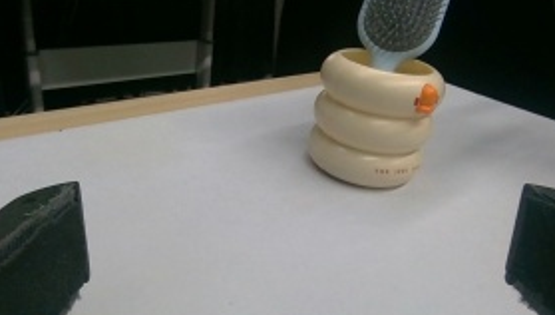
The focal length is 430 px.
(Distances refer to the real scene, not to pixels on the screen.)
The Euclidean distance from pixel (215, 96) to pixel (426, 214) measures 13.0 inches.
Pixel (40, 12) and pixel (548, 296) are 71.7 inches apart.
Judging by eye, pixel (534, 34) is 29.2 inches from the camera.
